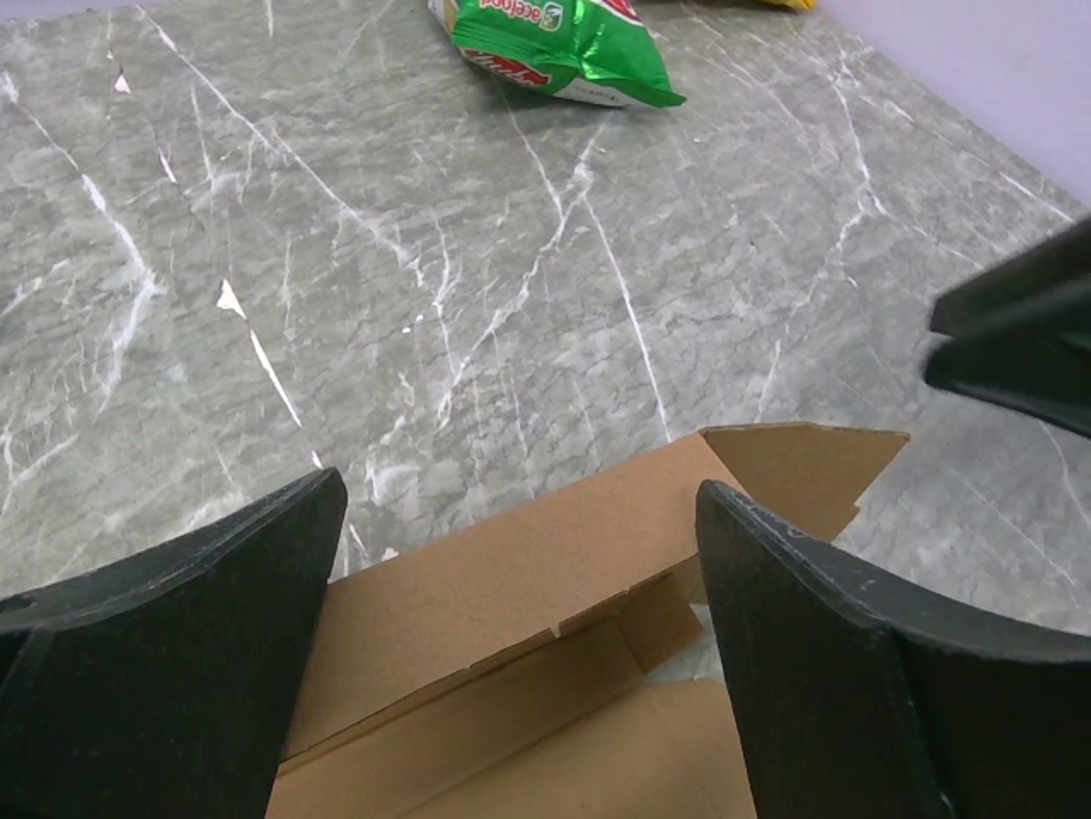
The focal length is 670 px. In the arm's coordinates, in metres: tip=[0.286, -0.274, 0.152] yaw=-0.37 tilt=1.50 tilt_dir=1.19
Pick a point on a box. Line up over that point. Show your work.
Box: at (474, 686)
Where the gripper would land: (511, 509)
Gap right in the picture ≈ 0.003 m
Gap up in the picture ≈ -0.010 m
Picture right, in the arm's axes = (cos(yaw), sin(yaw)) = (cos(-0.37), sin(-0.37)) = (0.932, -0.362)
Picture up, in the arm's axes = (-sin(yaw), cos(yaw)) = (0.362, 0.932)
Move = gap right × picture right + gap up × picture up = 0.003 × (0.932, -0.362) + (-0.010) × (0.362, 0.932) = (-0.001, -0.010) m
Target = tip + move = (0.286, -0.274) + (-0.001, -0.010) = (0.285, -0.284) m
Distance to move = √((-0.001)² + (-0.010)²) = 0.010 m
Lined up already (within 0.02 m)? 0.010 < 0.02, so yes
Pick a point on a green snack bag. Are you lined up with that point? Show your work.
Green snack bag: at (573, 50)
Where the gripper would land: (511, 509)
Gap right in the picture ≈ 0.033 m
Gap up in the picture ≈ 0.361 m
Picture right, in the arm's axes = (cos(yaw), sin(yaw)) = (cos(-0.37), sin(-0.37)) = (0.932, -0.362)
Picture up, in the arm's axes = (-sin(yaw), cos(yaw)) = (0.362, 0.932)
Move = gap right × picture right + gap up × picture up = 0.033 × (0.932, -0.362) + 0.361 × (0.362, 0.932) = (0.161, 0.325) m
Target = tip + move = (0.286, -0.274) + (0.161, 0.325) = (0.447, 0.051) m
Distance to move = √(0.161² + 0.325²) = 0.363 m
Lined up (within 0.02 m)? 0.363 ≥ 0.02, so no
